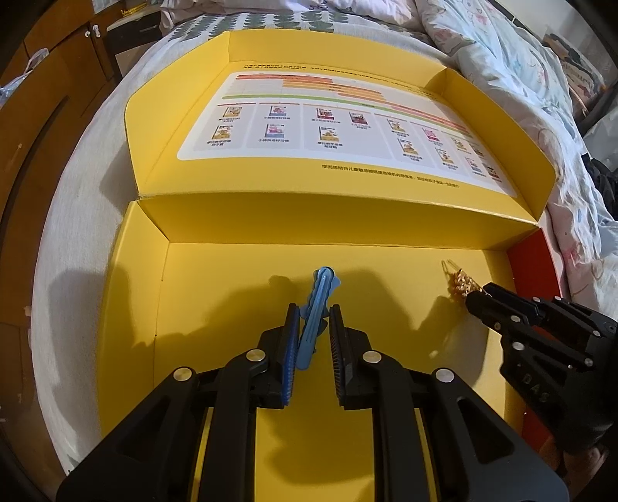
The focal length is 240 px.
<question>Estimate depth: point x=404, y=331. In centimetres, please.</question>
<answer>14.6 centimetres</answer>
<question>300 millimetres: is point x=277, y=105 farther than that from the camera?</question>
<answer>no</answer>
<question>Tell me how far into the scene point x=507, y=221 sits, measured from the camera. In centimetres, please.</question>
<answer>14.3 centimetres</answer>
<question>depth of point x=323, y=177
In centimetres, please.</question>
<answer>12.7 centimetres</answer>
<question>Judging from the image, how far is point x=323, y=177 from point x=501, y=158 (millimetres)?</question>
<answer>218 millimetres</answer>
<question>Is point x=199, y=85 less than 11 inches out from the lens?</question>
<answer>yes</answer>
